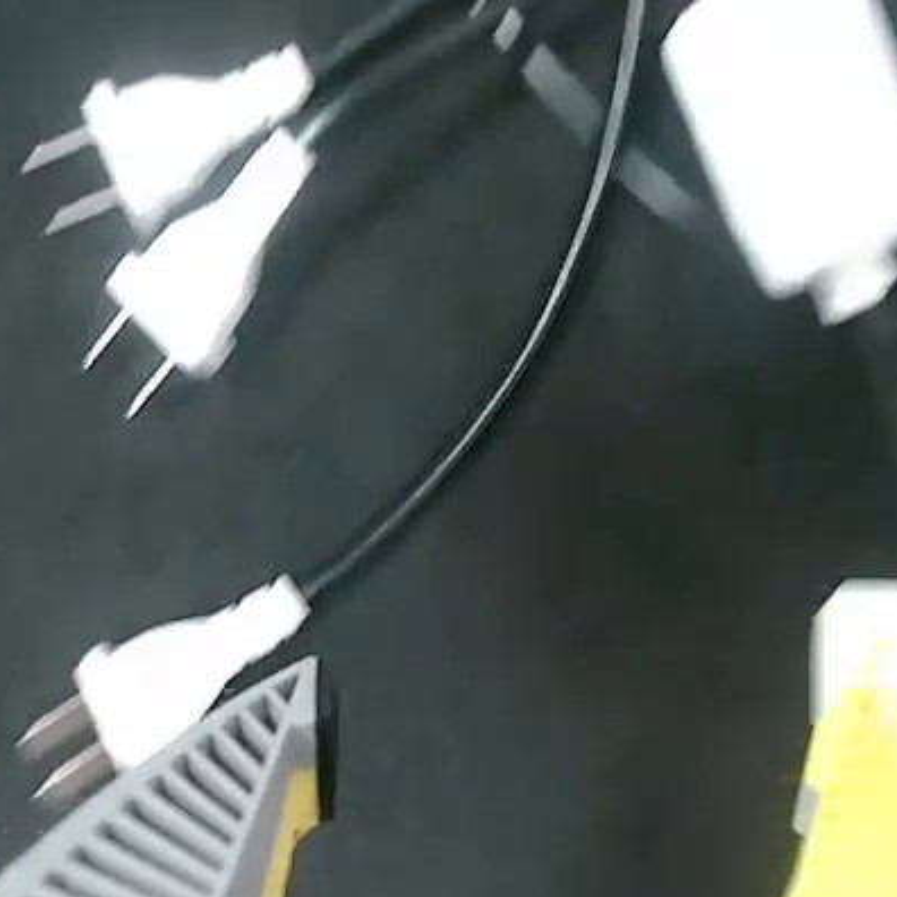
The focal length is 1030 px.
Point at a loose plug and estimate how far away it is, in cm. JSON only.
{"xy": [146, 689], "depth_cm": 18.1}
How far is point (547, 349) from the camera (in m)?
0.193
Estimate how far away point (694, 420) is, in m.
0.191
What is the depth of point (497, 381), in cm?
19.3
